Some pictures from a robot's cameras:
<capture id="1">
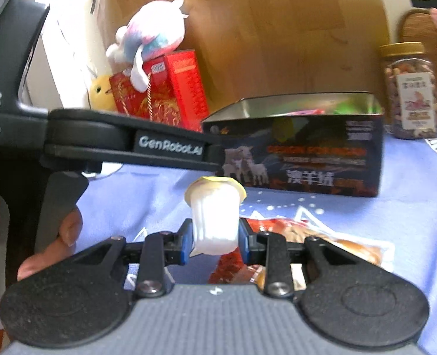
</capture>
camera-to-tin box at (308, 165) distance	20 cm
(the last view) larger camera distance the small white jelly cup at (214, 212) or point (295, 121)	Point (295, 121)
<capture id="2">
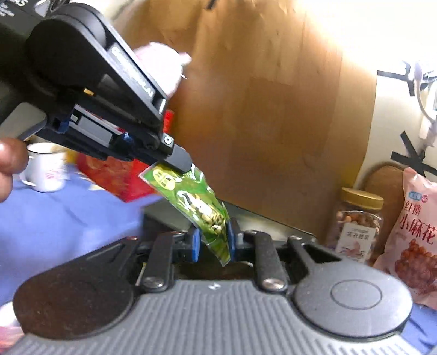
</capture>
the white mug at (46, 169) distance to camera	30 cm
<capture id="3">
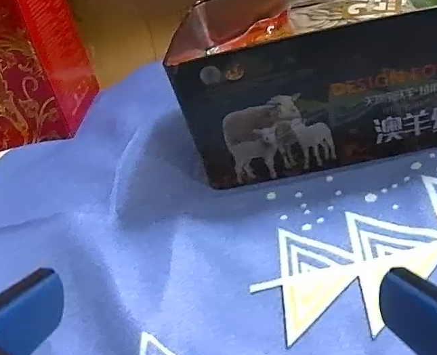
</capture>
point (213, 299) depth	23 cm
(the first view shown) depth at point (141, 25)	33 cm
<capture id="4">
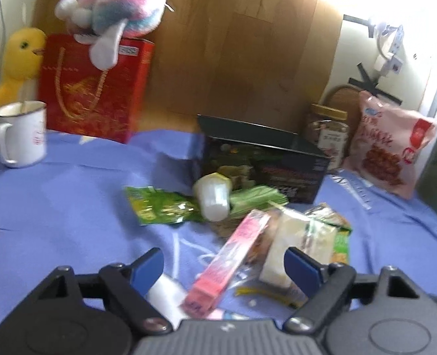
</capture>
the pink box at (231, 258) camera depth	20 cm
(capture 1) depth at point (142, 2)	41 cm
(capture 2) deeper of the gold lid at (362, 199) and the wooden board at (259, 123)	The wooden board
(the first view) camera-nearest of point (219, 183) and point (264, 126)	Point (219, 183)
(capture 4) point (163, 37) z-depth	46 cm
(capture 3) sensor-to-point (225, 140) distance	28 cm
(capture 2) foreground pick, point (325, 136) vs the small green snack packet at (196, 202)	The small green snack packet at (196, 202)
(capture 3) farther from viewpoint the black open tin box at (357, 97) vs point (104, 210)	Point (104, 210)
